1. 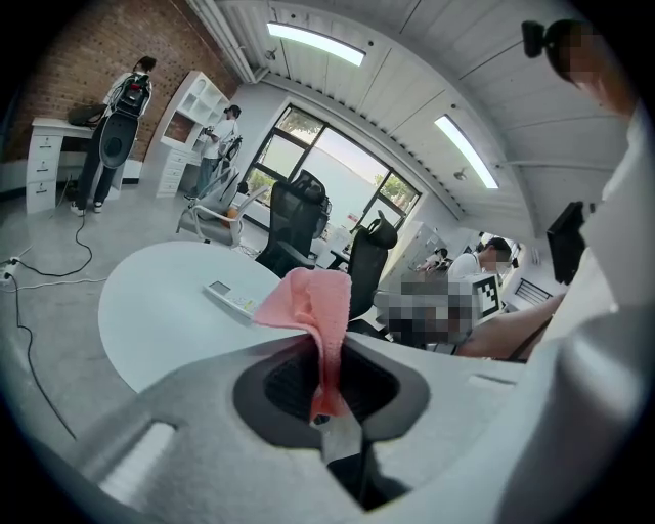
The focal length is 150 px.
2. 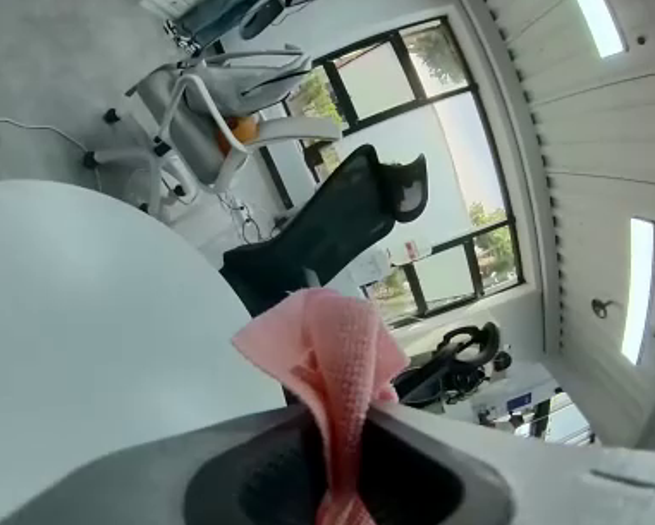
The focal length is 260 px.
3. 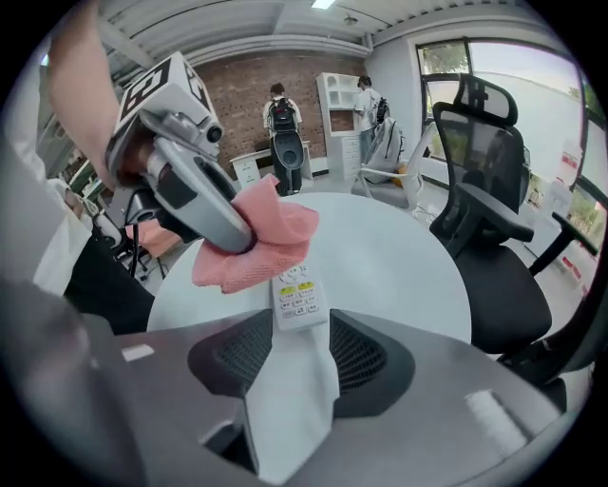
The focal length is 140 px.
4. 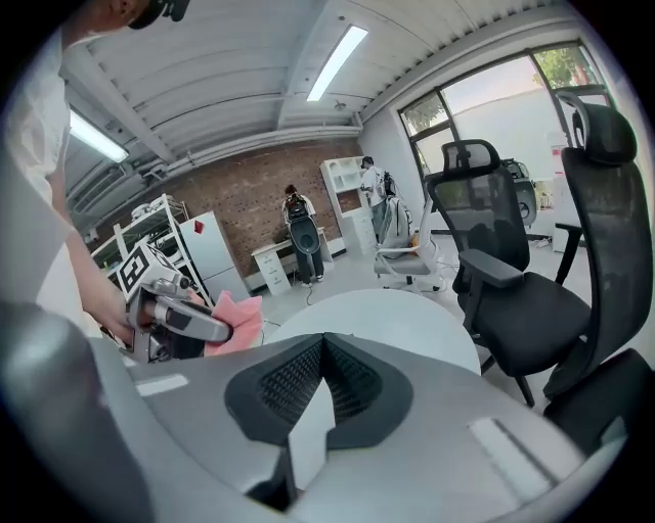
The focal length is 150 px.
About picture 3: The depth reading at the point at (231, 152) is 2.04 metres.
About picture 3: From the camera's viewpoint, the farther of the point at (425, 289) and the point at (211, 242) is the point at (425, 289).
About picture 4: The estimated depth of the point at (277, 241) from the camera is 2.64 metres.
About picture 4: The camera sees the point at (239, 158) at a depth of 2.31 metres.
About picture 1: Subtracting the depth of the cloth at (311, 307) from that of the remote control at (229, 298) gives 0.24 metres.
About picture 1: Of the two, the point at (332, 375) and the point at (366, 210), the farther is the point at (366, 210).
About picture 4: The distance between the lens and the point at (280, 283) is 2.38 metres.
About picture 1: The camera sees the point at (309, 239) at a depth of 1.27 metres.
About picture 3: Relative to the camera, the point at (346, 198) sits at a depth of 0.32 metres.
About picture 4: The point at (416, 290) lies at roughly 1.20 metres from the camera.
